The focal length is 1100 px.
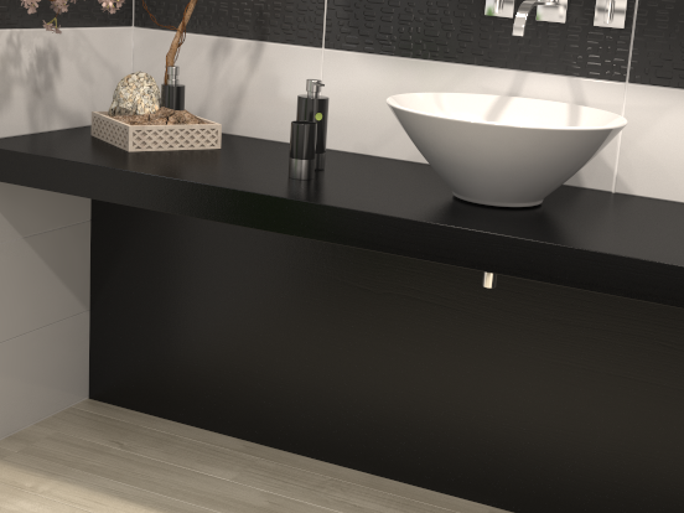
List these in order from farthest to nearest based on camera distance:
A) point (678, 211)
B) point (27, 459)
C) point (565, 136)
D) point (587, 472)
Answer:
point (27, 459) → point (587, 472) → point (678, 211) → point (565, 136)

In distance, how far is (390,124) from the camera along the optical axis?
3.00m

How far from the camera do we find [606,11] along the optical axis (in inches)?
103

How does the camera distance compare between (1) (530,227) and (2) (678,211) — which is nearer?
(1) (530,227)

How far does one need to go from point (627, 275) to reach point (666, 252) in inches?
4.5

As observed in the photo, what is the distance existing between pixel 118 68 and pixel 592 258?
1728 millimetres

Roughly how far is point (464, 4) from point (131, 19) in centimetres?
105

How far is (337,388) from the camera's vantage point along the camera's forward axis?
3.04m

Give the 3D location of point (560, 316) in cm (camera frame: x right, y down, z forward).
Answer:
(54, 15, 270)

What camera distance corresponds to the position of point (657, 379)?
261cm

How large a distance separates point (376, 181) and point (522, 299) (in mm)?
472

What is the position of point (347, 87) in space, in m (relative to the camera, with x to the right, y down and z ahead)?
(0.02, -0.47, 3.04)

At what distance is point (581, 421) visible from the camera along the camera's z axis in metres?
2.73

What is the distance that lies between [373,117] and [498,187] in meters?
0.70

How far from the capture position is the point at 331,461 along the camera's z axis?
10.1 ft

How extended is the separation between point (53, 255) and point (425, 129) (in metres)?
1.32

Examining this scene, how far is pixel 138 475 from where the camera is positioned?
2.97m

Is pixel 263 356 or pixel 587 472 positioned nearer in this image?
pixel 587 472

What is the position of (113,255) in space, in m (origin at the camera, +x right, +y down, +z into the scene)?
(-0.67, 0.00, 3.30)

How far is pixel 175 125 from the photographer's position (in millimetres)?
2909

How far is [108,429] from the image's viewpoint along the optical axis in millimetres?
3242

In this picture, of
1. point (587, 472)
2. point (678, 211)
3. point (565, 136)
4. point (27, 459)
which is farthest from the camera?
point (27, 459)
